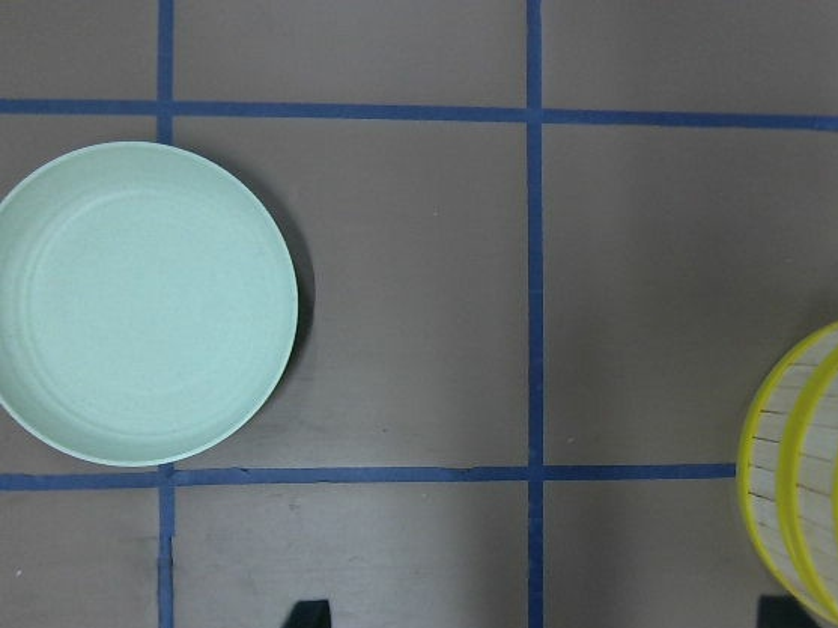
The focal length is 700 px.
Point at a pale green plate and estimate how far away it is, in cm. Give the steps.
Location: (148, 289)
Opposite edges: (148, 143), (148, 464)
Apparent size = 464 - 143 = 321 px
Actual size ≈ 19.8 cm
Distance from the camera = focal length × actual size / apparent size = 700 × 19.8 / 321 = 43.2 cm
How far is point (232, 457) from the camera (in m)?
0.46
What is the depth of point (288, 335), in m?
0.44
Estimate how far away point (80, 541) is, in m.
0.45
